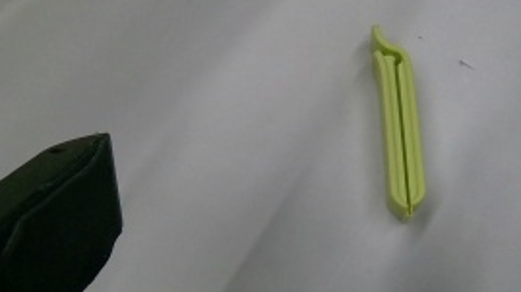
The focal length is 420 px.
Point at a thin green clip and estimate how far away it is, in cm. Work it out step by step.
Pixel: (392, 60)
Endpoints: (383, 123), (418, 119)
Span in pixels = √((418 − 383)² + (123 − 119)²) = 35 px
Actual span ≈ 1.1 cm
Depth = focal length × actual span ÷ span in pixels = 420 × 1.1 ÷ 35 = 13.2 cm
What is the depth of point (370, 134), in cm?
14.4
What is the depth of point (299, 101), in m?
0.151
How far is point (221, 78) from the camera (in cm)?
15.8
